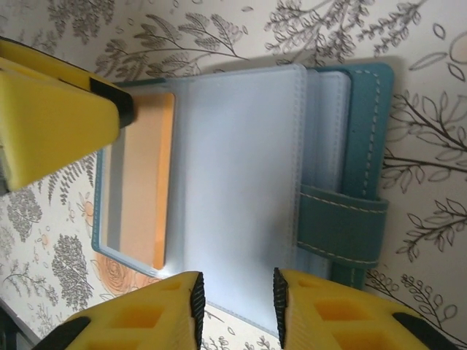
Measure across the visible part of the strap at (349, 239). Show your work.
Actual size ≈ 2.6 cm
Edges: (298, 230), (381, 245)
Size in the image = √((381 - 298)² + (245 - 230)²) = 84 px
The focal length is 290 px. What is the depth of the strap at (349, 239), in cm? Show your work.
Depth = focal length × actual size / size in the image = 290 × 2.6 / 84 = 9.0 cm
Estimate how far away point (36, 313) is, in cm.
26.2
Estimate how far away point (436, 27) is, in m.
0.082
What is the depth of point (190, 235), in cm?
13.0
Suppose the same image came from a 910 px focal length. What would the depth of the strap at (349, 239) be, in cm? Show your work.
Depth = focal length × actual size / size in the image = 910 × 2.6 / 84 = 28.2 cm
